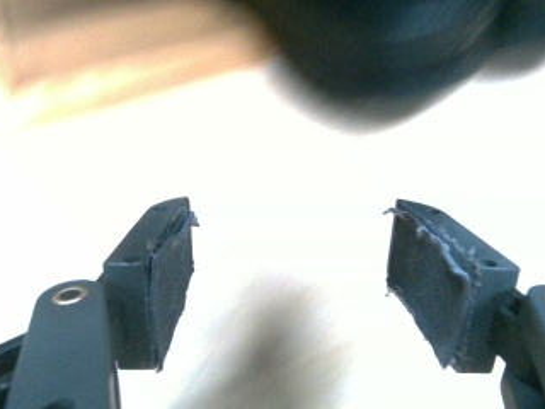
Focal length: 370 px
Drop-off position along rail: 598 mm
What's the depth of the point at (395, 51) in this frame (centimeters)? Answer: 15.3 cm
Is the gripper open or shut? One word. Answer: Open
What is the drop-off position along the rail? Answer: The drop-off position is 598 mm along the rail.
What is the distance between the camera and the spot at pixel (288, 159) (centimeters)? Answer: 17.3 cm
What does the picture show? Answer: Two dark fingers with worn pads face each other before a bright white surface, with a blurry, rounded dark shape and a brown item at the top.
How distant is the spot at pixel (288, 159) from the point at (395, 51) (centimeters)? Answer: 6.3 cm
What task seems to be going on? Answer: Possibly reaching for an object
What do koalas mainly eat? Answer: Eucalyptus leaves
